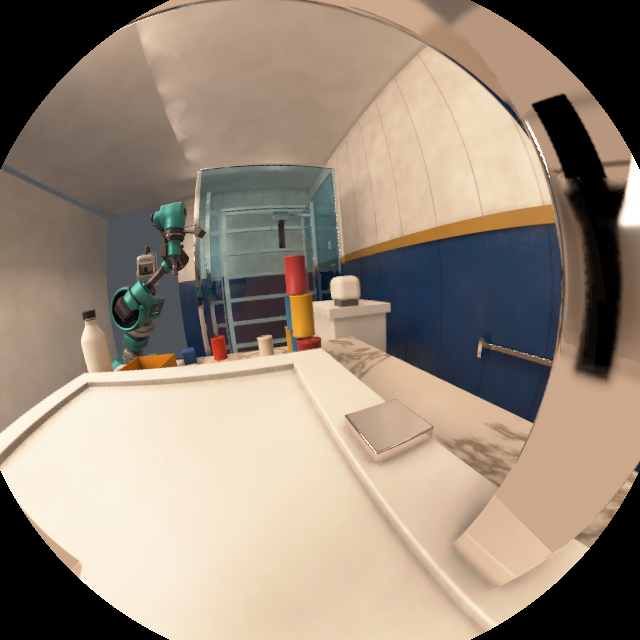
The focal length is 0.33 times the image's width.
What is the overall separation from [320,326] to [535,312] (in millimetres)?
962

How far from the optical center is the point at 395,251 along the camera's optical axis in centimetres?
132.1

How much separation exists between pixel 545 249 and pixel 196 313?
3.449 metres

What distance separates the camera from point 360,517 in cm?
7.8

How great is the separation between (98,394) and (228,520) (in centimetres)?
30.8

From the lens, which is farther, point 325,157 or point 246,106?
point 325,157

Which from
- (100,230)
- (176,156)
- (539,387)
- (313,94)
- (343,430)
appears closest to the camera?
(343,430)

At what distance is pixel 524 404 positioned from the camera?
0.537 m

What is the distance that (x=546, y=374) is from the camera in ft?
1.484

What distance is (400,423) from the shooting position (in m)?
0.133

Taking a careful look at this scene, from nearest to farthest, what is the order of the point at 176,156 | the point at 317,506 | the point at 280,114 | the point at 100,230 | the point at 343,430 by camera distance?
1. the point at 317,506
2. the point at 343,430
3. the point at 280,114
4. the point at 176,156
5. the point at 100,230

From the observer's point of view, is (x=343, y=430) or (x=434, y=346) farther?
(x=434, y=346)

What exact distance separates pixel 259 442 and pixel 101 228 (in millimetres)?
4106

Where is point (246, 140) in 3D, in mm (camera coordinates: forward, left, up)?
(1486, 724, 1769)

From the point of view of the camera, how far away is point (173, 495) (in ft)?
0.266

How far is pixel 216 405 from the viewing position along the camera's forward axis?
0.204 meters

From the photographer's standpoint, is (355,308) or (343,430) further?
(355,308)

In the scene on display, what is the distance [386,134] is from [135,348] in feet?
6.648

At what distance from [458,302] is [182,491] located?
113.4 cm

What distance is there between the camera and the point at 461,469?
0.086 meters

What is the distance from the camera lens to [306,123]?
1.354m

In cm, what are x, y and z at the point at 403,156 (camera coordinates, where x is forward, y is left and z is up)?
(100.3, -53.1, 104.1)

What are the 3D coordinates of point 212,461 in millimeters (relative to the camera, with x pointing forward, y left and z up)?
(121, 81, -106)
